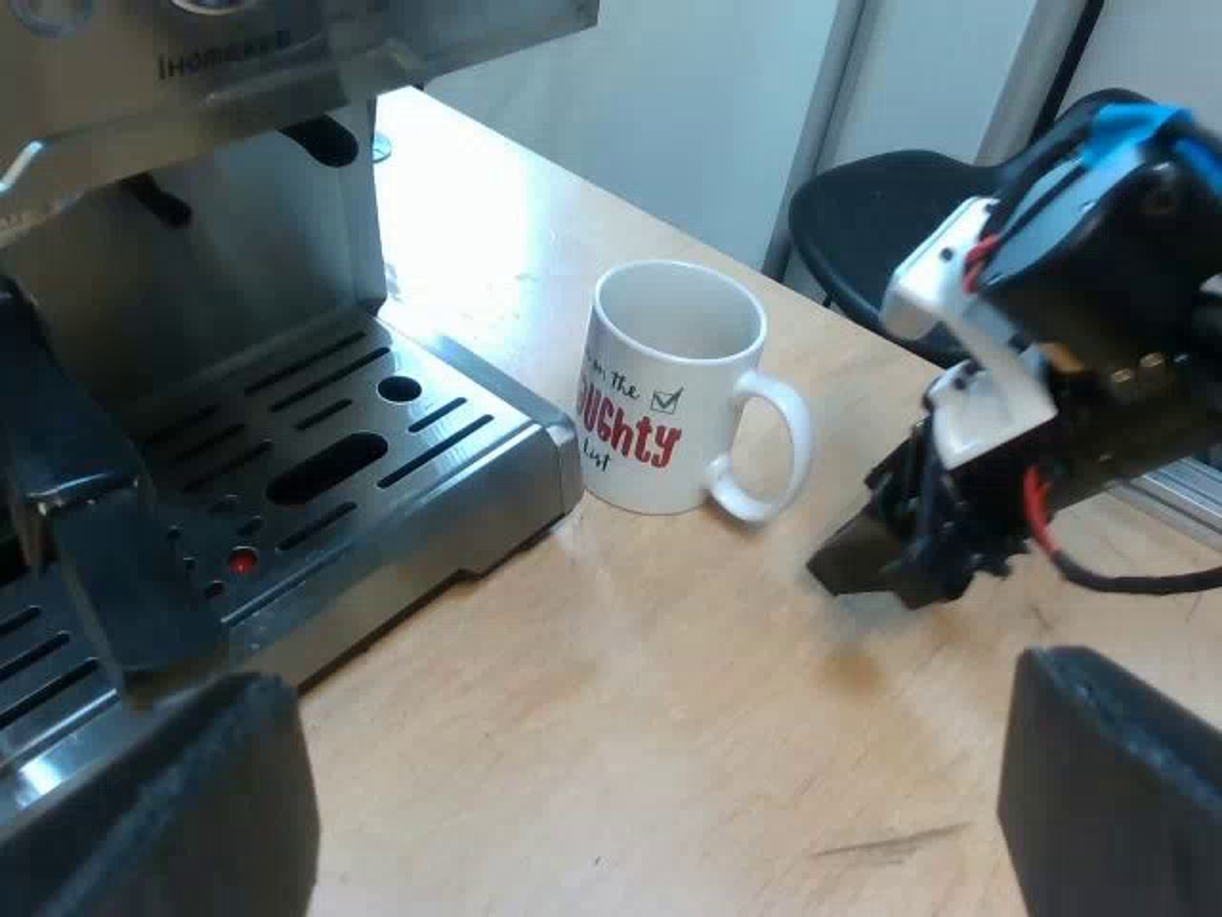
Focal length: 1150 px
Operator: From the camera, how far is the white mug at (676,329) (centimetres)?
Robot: 56.7cm
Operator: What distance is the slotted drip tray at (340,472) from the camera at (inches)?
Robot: 18.4in
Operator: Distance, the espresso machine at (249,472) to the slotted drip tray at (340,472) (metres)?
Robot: 0.036m
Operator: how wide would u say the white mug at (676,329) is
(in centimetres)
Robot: 10.0cm
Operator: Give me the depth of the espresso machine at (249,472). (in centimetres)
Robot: 44.8cm
